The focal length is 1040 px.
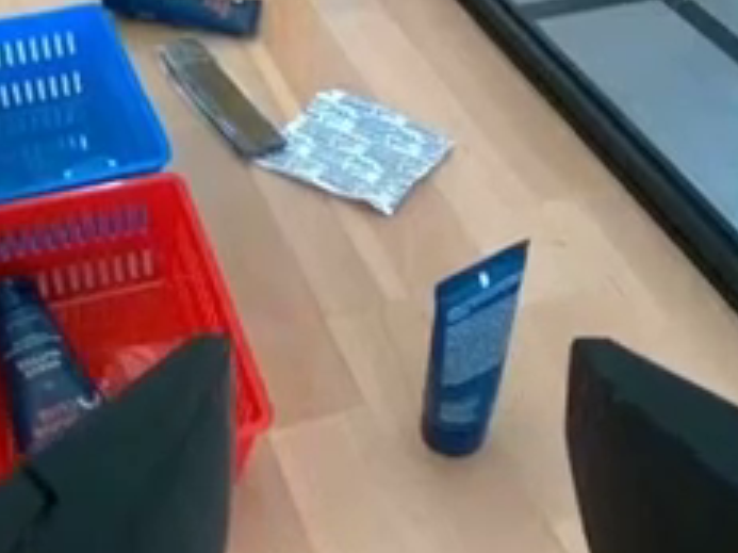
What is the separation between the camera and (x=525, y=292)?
1.708ft

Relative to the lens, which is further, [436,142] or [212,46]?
[212,46]

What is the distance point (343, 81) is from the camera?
0.64 meters

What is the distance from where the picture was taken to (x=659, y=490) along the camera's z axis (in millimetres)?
88

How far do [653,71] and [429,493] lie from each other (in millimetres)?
1905

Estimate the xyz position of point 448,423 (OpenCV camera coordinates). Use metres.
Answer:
(0.032, 0.060, 0.433)

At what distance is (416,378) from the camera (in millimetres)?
475

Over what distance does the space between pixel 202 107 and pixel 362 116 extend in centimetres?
9.5

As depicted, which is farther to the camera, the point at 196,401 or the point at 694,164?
the point at 694,164

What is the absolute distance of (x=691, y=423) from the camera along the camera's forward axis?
0.09 meters

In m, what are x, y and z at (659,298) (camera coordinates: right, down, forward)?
(0.143, 0.010, 0.524)

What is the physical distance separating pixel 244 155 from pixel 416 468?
8.70 inches

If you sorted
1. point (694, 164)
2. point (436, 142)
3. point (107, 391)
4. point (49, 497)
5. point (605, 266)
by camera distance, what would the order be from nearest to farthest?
1. point (49, 497)
2. point (107, 391)
3. point (605, 266)
4. point (436, 142)
5. point (694, 164)

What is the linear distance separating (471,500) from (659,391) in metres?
0.35

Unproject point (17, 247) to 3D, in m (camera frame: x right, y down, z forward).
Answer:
(-0.159, -0.013, 0.460)

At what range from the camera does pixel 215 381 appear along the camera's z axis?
0.306ft

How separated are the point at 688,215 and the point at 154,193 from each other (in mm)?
276

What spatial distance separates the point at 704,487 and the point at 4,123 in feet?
1.83

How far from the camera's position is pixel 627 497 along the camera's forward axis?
0.306 feet

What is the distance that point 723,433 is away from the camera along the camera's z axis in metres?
0.09

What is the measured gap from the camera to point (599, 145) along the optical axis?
603 mm

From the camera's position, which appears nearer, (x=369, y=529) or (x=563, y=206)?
(x=369, y=529)

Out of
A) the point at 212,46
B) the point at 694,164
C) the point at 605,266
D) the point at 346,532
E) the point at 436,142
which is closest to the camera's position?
the point at 346,532
